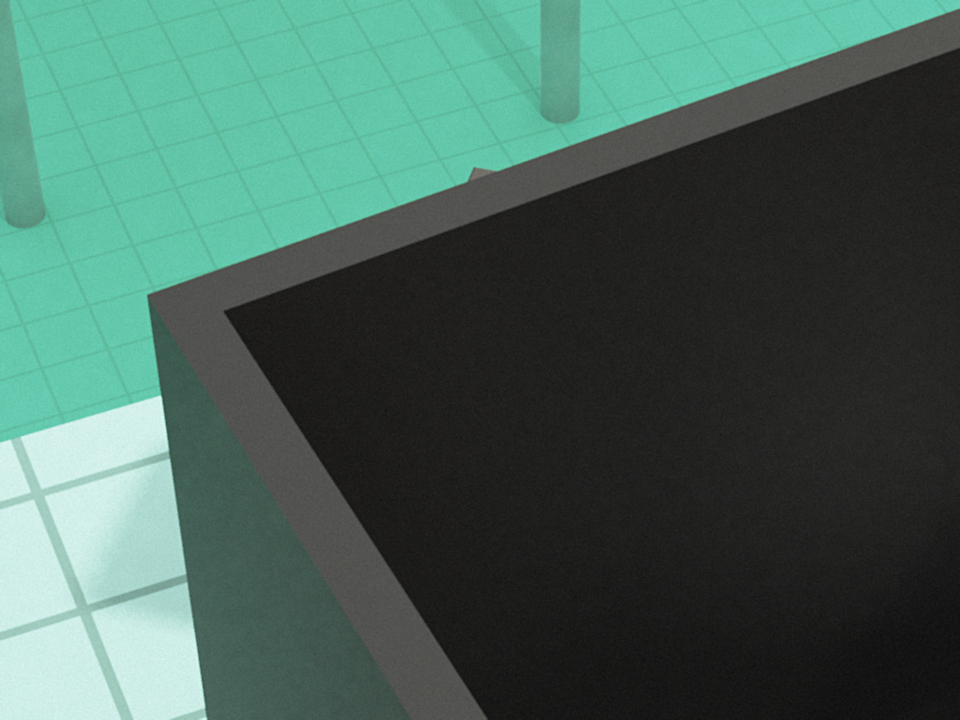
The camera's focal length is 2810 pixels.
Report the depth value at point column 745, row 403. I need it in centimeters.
59.1 cm
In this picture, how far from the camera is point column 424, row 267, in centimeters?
51.7 cm
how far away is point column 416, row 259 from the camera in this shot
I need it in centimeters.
51.5 cm
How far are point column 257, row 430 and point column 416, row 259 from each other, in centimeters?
5.4 cm
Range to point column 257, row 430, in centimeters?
47.9 cm
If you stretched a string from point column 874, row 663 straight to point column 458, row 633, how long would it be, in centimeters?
13.4 cm
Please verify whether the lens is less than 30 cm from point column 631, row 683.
no
